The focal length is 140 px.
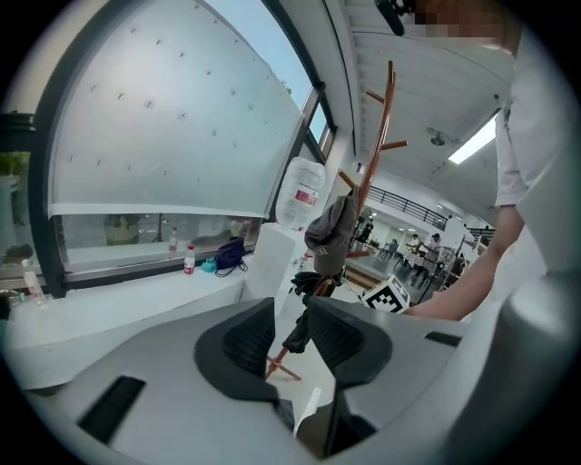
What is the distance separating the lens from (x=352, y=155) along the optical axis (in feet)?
9.696

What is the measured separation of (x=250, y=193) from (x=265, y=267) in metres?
0.685

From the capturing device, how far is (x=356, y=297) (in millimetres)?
2008

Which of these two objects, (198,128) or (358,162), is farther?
(358,162)

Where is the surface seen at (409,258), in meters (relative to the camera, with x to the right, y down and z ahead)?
(4.001, 0.888, 3.716)

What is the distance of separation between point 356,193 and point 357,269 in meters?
2.843

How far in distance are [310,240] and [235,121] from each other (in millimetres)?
968

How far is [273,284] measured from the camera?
0.900 meters

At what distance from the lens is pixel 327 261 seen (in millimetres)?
415

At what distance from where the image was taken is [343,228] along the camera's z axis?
0.388 metres

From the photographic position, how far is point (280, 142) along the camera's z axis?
1.222 metres

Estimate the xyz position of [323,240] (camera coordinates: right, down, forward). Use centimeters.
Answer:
(9.8, 2.5, 40.4)

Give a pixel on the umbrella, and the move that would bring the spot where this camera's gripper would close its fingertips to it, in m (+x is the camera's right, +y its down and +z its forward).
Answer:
[297, 334], offset (0.016, 0.345, 0.347)

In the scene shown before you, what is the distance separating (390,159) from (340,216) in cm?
402.2

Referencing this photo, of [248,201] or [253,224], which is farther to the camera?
[253,224]

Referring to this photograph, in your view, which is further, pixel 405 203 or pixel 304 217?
pixel 405 203

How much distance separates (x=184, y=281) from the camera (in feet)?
2.330

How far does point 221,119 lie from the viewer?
0.672 m
